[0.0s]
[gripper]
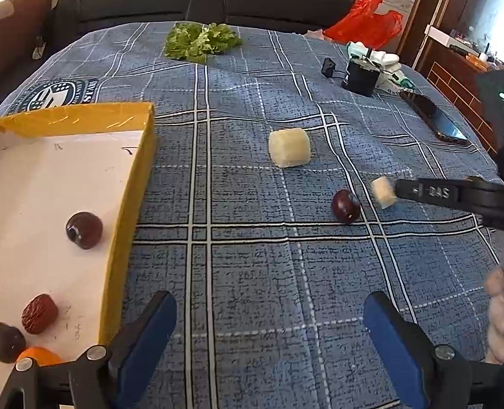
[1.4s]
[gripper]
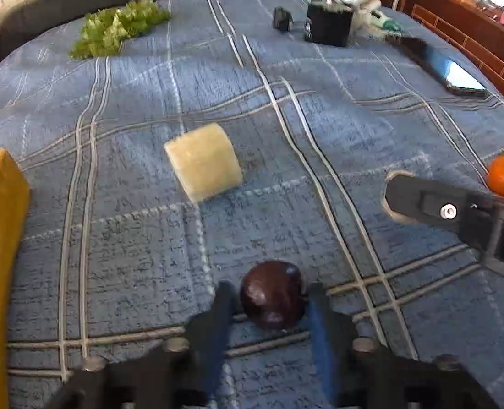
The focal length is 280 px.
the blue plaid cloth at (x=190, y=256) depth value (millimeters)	136
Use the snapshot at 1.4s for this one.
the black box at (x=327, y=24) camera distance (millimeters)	270
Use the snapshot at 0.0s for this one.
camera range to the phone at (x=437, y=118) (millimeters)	406
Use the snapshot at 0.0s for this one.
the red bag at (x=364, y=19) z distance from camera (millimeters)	932
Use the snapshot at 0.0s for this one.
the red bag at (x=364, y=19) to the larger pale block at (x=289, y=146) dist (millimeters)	1083
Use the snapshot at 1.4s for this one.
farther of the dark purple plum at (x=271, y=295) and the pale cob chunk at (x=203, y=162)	pale cob chunk
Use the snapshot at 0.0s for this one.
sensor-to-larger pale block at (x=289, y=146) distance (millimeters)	256
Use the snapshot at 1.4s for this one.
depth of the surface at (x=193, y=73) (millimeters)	216
